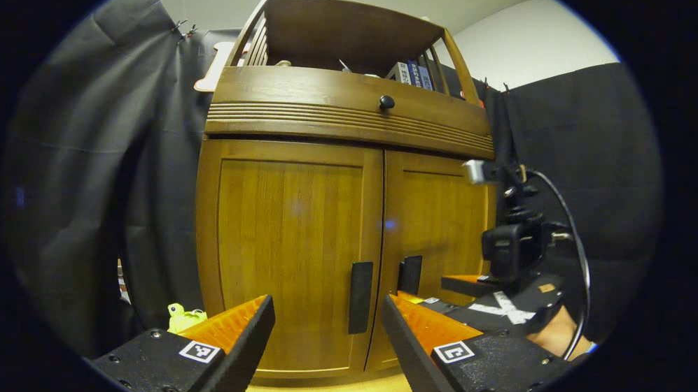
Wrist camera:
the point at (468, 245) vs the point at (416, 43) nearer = point at (468, 245)
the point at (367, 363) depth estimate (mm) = 308
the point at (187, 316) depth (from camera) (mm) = 283
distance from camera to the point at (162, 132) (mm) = 484
